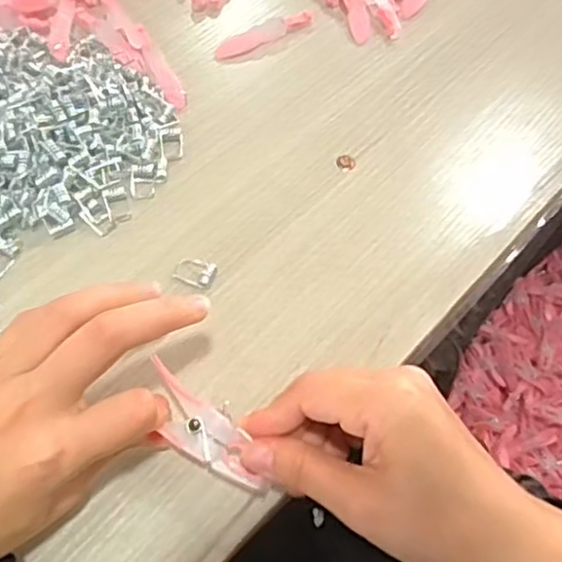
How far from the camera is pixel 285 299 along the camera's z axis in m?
0.37

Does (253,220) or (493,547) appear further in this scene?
(253,220)

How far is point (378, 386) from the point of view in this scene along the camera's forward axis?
10.71 inches

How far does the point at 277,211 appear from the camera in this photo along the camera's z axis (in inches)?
15.55

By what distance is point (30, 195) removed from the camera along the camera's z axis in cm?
37.1

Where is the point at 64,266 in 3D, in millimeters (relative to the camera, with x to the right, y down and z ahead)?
(-121, -8, 363)

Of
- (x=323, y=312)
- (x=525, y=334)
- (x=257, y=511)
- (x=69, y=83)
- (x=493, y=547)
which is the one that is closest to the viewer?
(x=493, y=547)

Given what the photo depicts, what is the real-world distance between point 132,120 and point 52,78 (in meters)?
0.06

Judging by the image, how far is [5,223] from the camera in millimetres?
365

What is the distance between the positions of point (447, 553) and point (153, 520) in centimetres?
13.2

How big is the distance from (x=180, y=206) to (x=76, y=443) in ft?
0.58

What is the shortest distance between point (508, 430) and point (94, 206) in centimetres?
80.5

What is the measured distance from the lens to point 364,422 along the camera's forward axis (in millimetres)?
269

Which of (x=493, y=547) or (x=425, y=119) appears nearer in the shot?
(x=493, y=547)

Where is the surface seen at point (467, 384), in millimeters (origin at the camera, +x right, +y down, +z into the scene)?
(283, 156, 1026)

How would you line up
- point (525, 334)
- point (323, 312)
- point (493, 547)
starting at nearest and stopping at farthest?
point (493, 547) → point (323, 312) → point (525, 334)

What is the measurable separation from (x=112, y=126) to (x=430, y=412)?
0.26m

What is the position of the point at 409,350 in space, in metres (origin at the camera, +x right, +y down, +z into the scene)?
(0.068, 0.037, 0.356)

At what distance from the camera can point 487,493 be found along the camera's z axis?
0.856 ft

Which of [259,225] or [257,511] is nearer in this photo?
[257,511]

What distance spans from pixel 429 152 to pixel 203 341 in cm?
19.1

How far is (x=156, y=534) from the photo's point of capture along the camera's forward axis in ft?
1.00

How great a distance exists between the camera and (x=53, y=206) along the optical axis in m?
0.36
